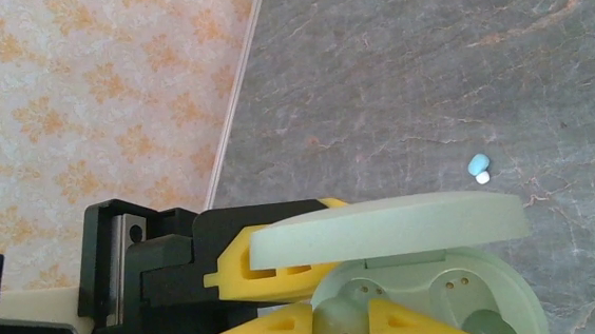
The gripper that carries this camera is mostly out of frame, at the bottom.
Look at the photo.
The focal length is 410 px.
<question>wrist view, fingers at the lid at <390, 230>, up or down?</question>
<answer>Up.</answer>
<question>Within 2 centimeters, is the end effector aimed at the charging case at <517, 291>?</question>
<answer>No.</answer>
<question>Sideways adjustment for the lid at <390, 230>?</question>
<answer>Right 0.8 centimeters.</answer>
